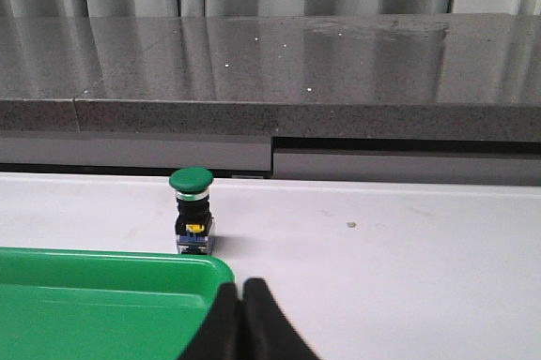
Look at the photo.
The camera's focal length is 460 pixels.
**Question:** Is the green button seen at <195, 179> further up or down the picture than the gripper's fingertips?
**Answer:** up

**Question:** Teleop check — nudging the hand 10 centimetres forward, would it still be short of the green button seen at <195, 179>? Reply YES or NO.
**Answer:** YES

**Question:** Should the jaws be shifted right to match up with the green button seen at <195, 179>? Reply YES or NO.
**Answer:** NO

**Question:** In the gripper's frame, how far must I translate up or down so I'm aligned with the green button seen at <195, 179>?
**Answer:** down: 5.8 centimetres

